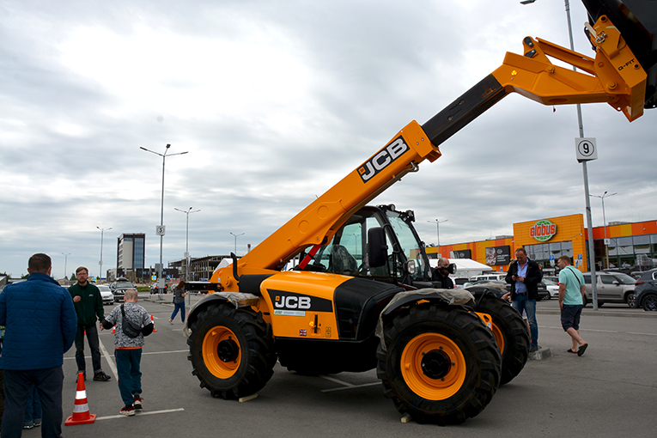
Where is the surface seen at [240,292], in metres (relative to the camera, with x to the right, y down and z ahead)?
(-1.29, 1.07, 6.79)

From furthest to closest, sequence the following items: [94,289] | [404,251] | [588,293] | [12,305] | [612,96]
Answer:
[588,293], [94,289], [404,251], [612,96], [12,305]

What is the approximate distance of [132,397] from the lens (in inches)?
219

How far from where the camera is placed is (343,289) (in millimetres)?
5516

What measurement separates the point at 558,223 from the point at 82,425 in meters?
54.1

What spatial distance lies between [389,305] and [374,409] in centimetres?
142

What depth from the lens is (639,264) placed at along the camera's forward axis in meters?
42.6

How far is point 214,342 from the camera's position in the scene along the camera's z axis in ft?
21.1

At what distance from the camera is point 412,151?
19.9 ft

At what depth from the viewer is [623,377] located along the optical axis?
7008 mm

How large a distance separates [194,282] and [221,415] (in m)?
2.96

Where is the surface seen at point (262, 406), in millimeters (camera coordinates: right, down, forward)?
(-820, 2327, 5785)

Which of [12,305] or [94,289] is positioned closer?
[12,305]

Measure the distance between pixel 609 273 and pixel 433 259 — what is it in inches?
313

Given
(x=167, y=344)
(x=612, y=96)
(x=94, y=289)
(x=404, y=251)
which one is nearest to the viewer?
(x=612, y=96)

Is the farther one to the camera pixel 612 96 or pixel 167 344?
pixel 167 344

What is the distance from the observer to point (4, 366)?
4.16 meters

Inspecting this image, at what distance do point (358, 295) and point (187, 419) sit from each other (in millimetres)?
2383

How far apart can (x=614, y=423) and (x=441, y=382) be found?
180 centimetres

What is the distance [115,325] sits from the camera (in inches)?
227

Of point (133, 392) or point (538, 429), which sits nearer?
point (538, 429)

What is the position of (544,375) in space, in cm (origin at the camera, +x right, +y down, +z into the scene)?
(342, 248, 738)

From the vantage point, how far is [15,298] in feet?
14.1
